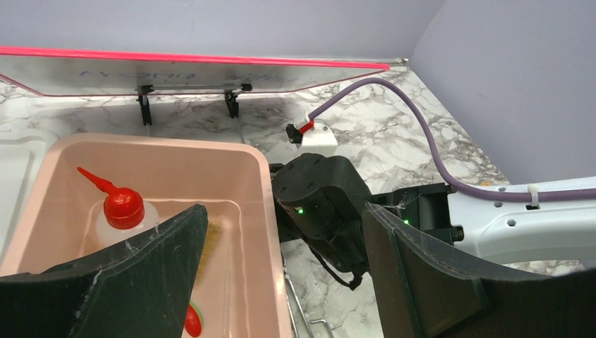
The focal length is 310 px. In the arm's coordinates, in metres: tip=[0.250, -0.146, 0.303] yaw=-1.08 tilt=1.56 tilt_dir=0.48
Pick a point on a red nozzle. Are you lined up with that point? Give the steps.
Red nozzle: pixel (123, 212)
Where the gripper would land if lowered straight down: (222, 335)
Gap right in the image ~ -0.114 m
Gap up in the image ~ 0.068 m
Image right, in the arm's axes = (cos(yaw), sin(yaw)) = (cos(-1.08), sin(-1.08)) = (0.471, -0.882)
Image up, in the arm's axes = (-sin(yaw), cos(yaw)) = (0.882, 0.471)
Move = gap right * image right + gap up * image up = -0.114 * (0.471, -0.882) + 0.068 * (0.882, 0.471) = (0.006, 0.133) m
New position = tip + move = (0.250, -0.146) + (0.006, 0.133) = (0.256, -0.013) m
Distance to move = sqrt(0.006**2 + 0.133**2) = 0.133 m
Lined up (within 0.02 m)? 0.133 >= 0.02, so no
